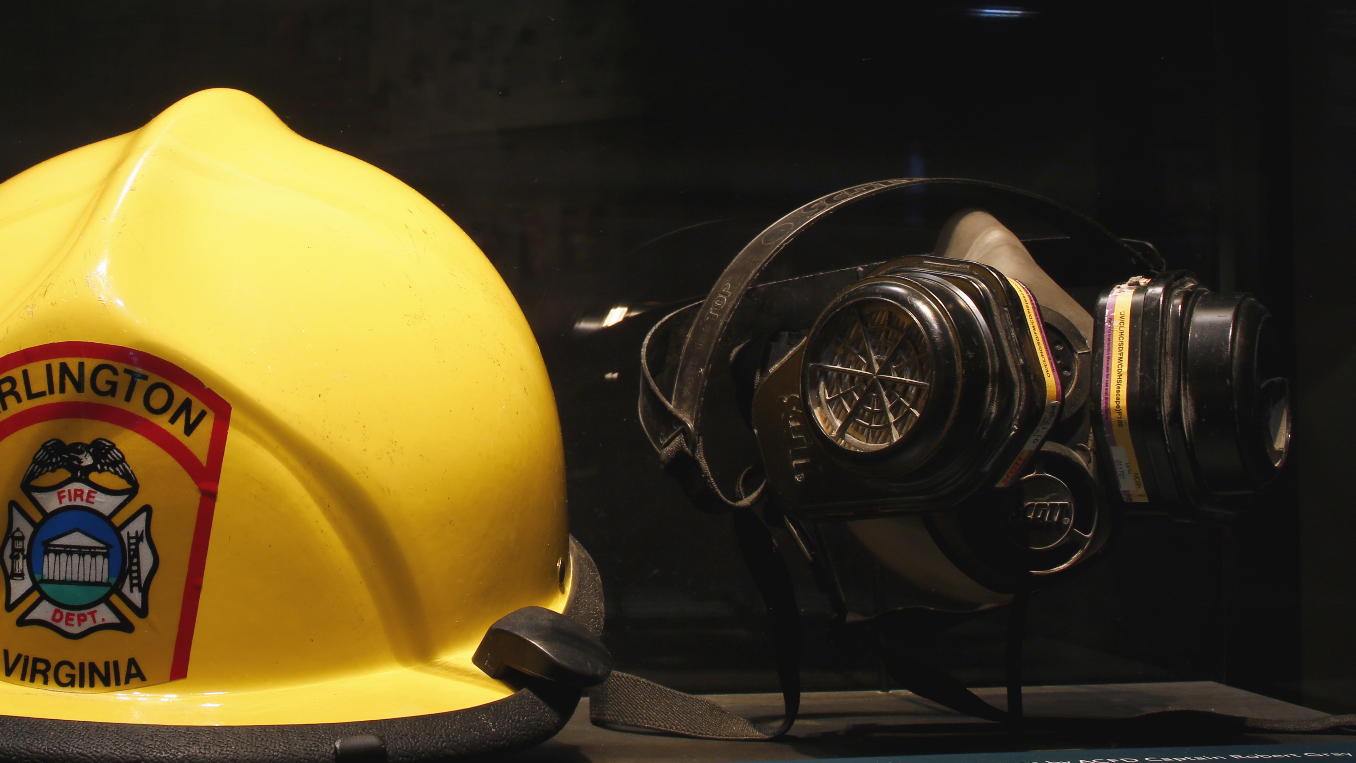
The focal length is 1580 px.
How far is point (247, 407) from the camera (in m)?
0.452
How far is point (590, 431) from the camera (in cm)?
72.2
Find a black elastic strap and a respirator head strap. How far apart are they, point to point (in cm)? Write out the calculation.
Black elastic strap: pixel (702, 712), depth ≈ 59.6 cm
Respirator head strap: pixel (749, 313), depth ≈ 62.2 cm
Difference in the image plane ≈ 15.2 cm
Depth difference = 62.2 - 59.6 = 2.6 cm
Distance = sqrt(difference in the image plane^2 + depth difference^2) = sqrt(15.2^2 + 2.6^2) = 15.4 cm
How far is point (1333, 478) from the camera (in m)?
0.699
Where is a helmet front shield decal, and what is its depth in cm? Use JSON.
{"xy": [82, 515], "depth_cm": 44.7}
